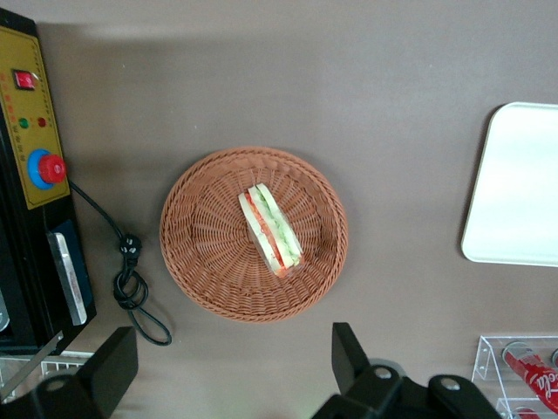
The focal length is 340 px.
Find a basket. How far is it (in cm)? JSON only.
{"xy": [197, 263], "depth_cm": 57.5}
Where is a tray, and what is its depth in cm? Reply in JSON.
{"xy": [513, 188], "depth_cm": 55.5}
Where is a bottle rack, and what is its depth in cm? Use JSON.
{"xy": [505, 366], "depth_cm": 65.6}
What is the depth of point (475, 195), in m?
0.558
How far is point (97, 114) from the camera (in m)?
0.528
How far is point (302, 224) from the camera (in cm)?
56.0
